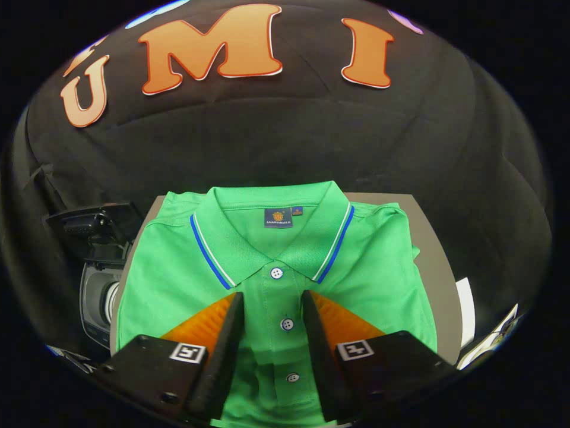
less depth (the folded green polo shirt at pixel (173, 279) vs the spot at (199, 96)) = the folded green polo shirt at pixel (173, 279)
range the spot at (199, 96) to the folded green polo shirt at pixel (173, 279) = 51.8cm
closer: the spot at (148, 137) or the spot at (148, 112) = the spot at (148, 112)
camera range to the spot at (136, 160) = 49.9cm
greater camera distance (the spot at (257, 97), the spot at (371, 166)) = the spot at (371, 166)
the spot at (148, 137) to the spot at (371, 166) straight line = 79.4cm
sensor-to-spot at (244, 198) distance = 22.9cm
